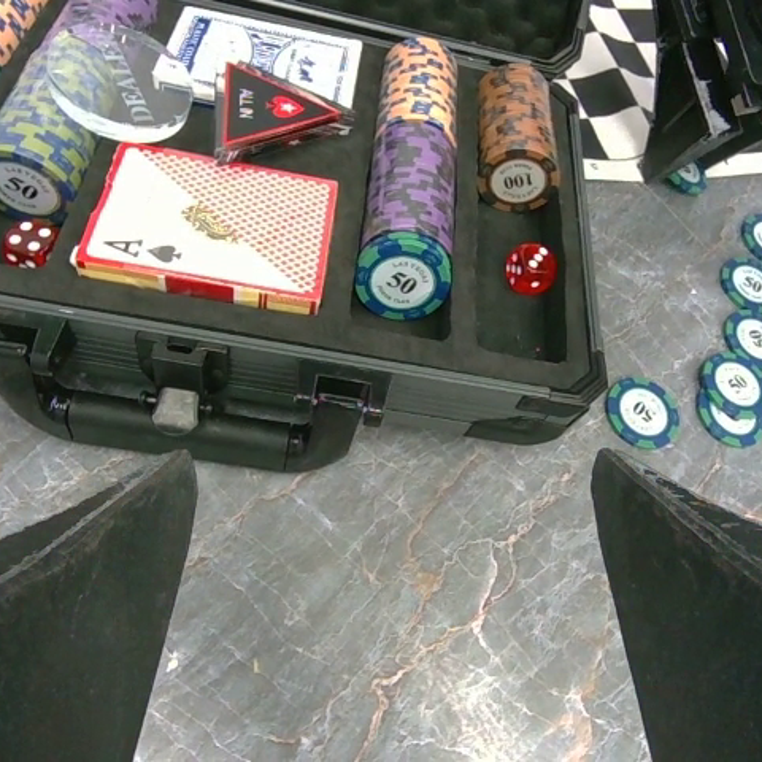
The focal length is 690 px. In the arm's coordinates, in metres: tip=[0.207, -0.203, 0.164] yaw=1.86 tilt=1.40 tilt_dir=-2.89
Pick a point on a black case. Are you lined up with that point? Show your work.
Black case: pixel (132, 369)
Where the gripper would land if lowered straight down: (324, 608)
Gap right in the picture ≈ -0.084 m
Gap up in the picture ≈ 0.080 m
Picture right, in the arm's axes = (cos(yaw), sin(yaw)) = (cos(1.86), sin(1.86)) = (-0.285, 0.958)
Picture up, in the arm's axes = (-sin(yaw), cos(yaw)) = (-0.958, -0.285)
Move = gap right * picture right + gap up * picture up = -0.084 * (-0.285, 0.958) + 0.080 * (-0.958, -0.285) = (-0.053, -0.103) m
New position = tip + move = (0.207, -0.203) + (-0.053, -0.103) = (0.154, -0.306) m
Distance to move = sqrt((-0.053)^2 + (-0.103)^2) = 0.116 m
Lined up (within 0.02 m)? 0.116 >= 0.02, so no
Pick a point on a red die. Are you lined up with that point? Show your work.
Red die: pixel (529, 265)
Where the gripper would land if lowered straight down: (324, 608)
Gap right in the picture ≈ 0.081 m
Gap up in the picture ≈ 0.143 m
Picture right, in the arm's axes = (cos(yaw), sin(yaw)) = (cos(1.86), sin(1.86)) = (-0.285, 0.958)
Picture up, in the arm's axes = (-sin(yaw), cos(yaw)) = (-0.958, -0.285)
Move = gap right * picture right + gap up * picture up = 0.081 * (-0.285, 0.958) + 0.143 * (-0.958, -0.285) = (-0.160, 0.037) m
New position = tip + move = (0.207, -0.203) + (-0.160, 0.037) = (0.047, -0.166) m
Distance to move = sqrt((-0.160)^2 + 0.037^2) = 0.164 m
Lined up (within 0.02 m)? 0.164 >= 0.02, so no
